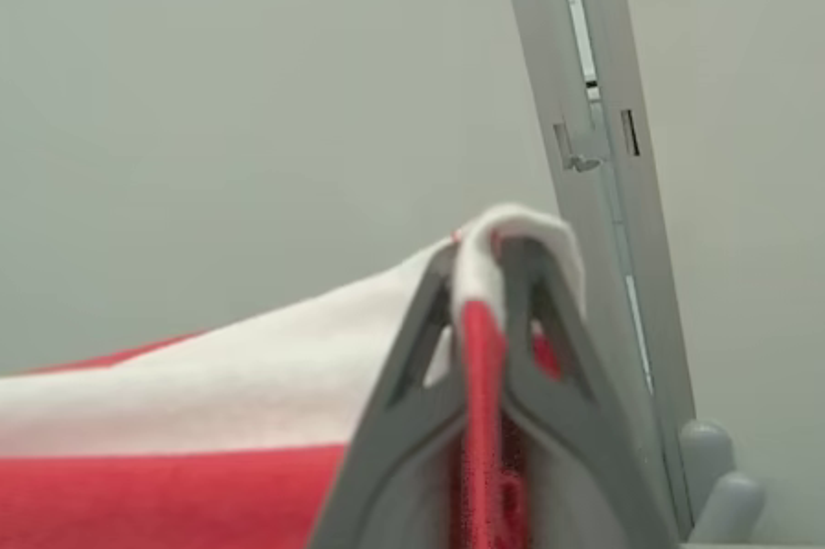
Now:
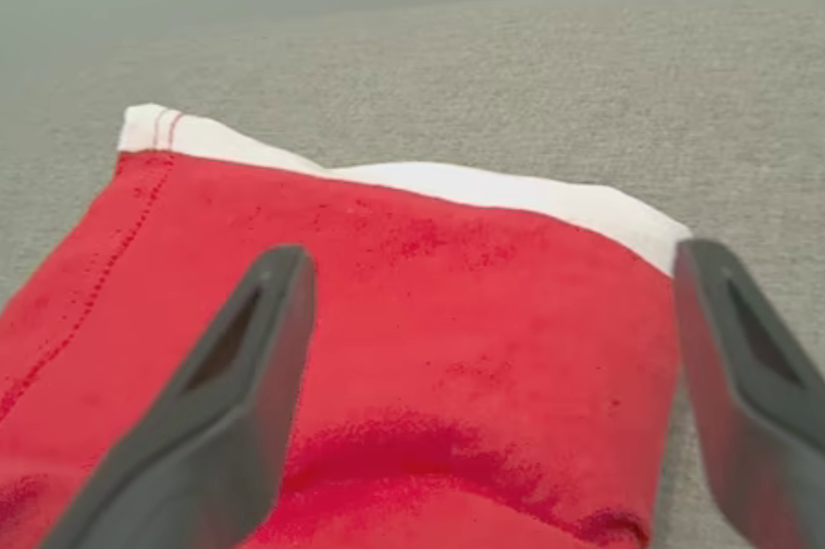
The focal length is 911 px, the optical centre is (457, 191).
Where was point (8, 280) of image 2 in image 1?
out of view
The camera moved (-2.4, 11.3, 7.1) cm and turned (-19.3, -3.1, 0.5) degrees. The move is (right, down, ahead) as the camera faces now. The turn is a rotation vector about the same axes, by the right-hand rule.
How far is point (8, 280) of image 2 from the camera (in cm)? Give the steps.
Same point in image 1: out of view, so can't triangulate
Depth ≈ 30.8 cm
